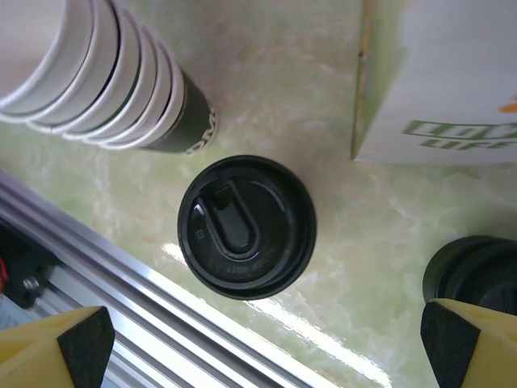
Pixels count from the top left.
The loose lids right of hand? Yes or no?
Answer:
yes
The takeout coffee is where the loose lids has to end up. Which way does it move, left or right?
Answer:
left
